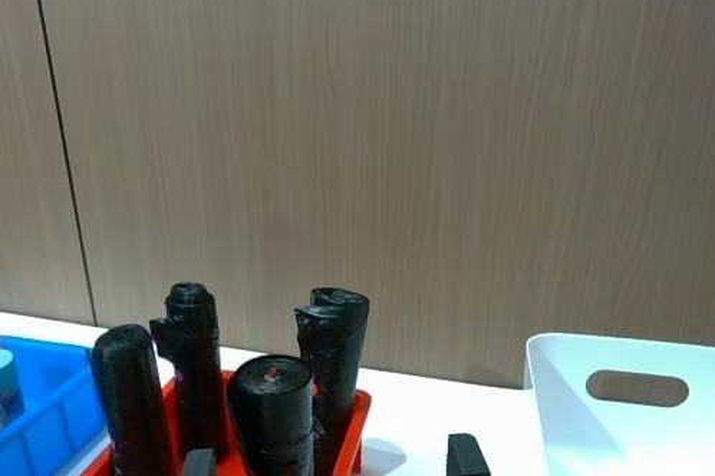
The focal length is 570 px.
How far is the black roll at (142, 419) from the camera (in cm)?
36.6
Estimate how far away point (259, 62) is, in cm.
57.6
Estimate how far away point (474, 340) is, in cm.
61.1
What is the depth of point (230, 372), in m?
0.525
